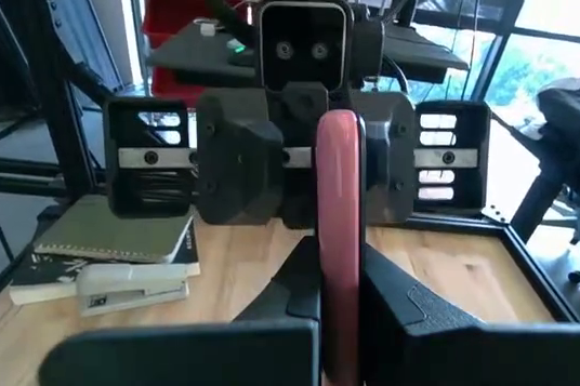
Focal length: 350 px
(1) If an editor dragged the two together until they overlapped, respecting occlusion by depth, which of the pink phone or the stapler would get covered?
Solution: the stapler
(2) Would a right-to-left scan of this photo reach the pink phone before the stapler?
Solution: yes
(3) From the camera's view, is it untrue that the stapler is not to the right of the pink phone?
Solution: no
